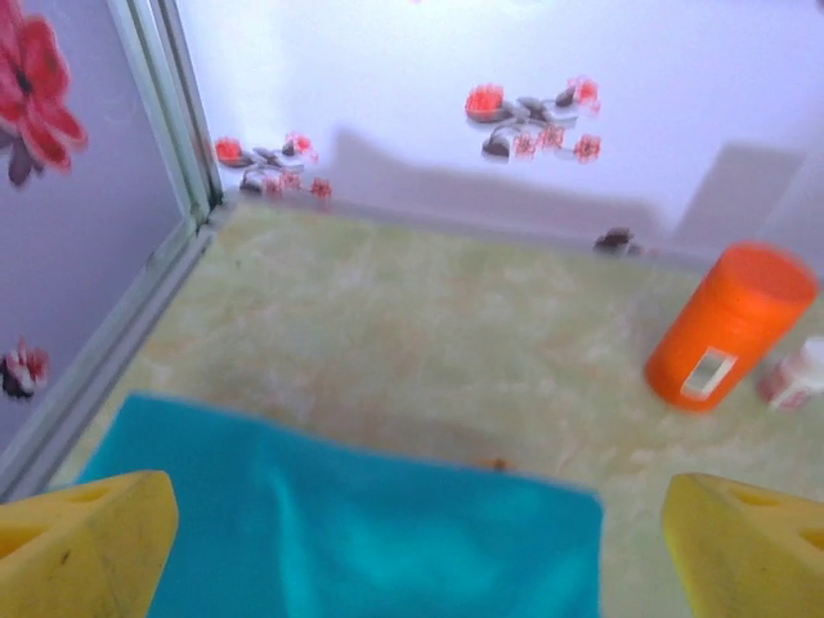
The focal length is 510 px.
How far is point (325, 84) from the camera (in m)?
0.414
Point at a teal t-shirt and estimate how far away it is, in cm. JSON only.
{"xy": [349, 528], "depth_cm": 20.9}
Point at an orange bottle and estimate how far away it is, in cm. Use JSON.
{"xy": [728, 328], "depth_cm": 28.5}
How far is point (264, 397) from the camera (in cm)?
32.9
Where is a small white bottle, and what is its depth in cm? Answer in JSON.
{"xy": [798, 374], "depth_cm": 32.1}
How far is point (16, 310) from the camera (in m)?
0.326
